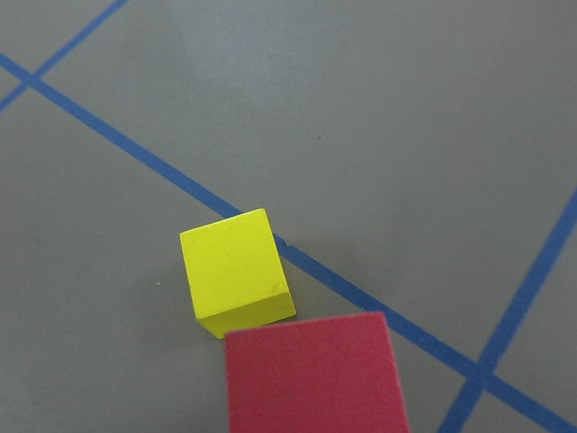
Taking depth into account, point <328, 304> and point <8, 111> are 0.305 m apart.
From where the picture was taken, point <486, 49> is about 0.344 m away.
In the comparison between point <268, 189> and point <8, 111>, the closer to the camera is point <268, 189>.
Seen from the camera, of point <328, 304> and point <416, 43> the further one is point <416, 43>.
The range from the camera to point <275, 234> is 0.298 m.
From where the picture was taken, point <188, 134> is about 0.341 m away.
